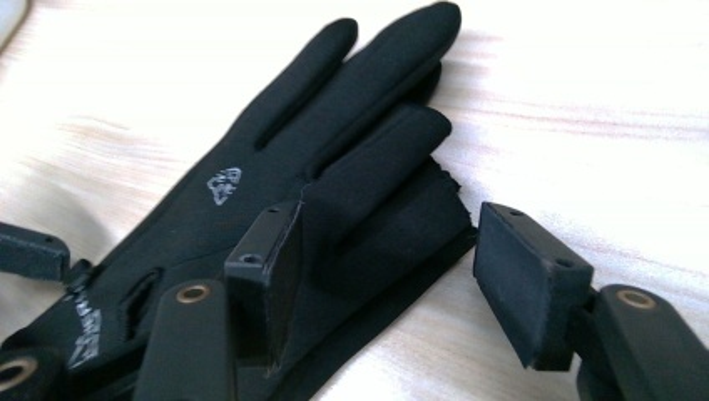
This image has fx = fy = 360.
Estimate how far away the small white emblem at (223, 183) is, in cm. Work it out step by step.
Actual size ≈ 1.4 cm
Edges: (213, 194), (238, 169)
Size in pixels = √((238 - 213)² + (194 - 169)²) = 35 px
Distance from the camera = focal length · actual size / size in pixels = 360 · 1.4 / 35 = 14.4 cm
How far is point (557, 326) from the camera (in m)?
0.069
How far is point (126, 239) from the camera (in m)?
0.165
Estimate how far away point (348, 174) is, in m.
0.114
